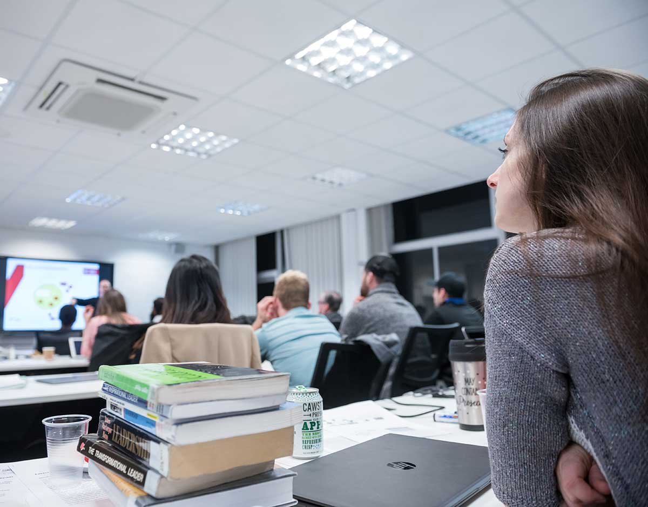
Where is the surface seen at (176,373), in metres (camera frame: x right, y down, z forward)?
(-0.21, 0.17, 0.71)

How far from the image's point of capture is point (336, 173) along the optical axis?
5.43 m

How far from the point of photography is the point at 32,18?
250 cm

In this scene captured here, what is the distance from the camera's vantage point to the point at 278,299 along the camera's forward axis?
2592 millimetres

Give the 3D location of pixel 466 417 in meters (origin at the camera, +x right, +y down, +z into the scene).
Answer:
(0.35, 0.40, 1.22)

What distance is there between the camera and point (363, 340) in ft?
7.17

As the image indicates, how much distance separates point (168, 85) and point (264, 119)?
798mm

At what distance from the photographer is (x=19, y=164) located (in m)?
4.70

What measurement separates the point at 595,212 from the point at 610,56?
303 centimetres

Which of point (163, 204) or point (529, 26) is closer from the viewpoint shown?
point (529, 26)

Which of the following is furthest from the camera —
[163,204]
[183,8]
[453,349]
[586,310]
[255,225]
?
[255,225]

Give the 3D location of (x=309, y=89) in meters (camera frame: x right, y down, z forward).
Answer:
(-0.10, -1.10, 3.35)

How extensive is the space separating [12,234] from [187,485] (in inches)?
329

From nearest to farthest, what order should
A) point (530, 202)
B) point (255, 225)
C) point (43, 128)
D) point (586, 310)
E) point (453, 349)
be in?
point (586, 310), point (530, 202), point (453, 349), point (43, 128), point (255, 225)

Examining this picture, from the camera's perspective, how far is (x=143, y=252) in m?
8.86

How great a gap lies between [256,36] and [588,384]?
2.62 m

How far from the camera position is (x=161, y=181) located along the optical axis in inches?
212

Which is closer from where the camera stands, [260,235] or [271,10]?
[271,10]

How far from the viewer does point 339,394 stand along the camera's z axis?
2.15 meters

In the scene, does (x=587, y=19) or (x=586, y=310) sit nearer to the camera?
(x=586, y=310)

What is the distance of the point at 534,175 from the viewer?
73 centimetres

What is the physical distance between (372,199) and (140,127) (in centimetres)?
332

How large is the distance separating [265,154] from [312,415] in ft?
12.6
